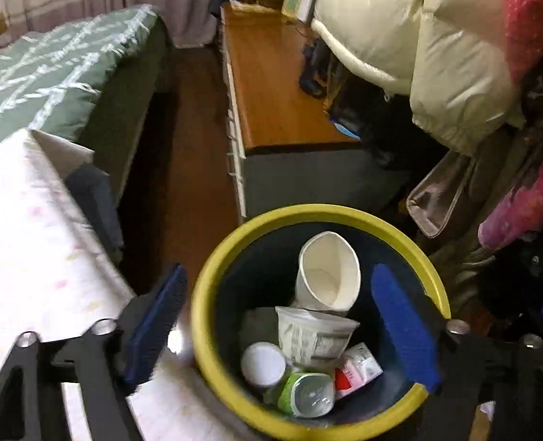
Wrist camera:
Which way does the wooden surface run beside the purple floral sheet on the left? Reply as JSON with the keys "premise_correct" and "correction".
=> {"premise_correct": false, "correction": "The sheet on the left is white with a faint pattern, not purple; the wooden surface runs away from the camera toward the back of the room."}
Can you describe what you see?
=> Two dark gripper fingers are in front of a round container of small cups and packages, with a bed to the left, a wooden-topped piece of furniture behind, and hanging bags or fabric to the right.
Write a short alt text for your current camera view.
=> A robot gripper hovers over a round, yellow-rimmed container holding several small items beside a bed.
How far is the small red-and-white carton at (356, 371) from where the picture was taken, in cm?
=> About 28.9 cm.
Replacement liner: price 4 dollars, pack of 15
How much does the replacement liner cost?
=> 4 dollars
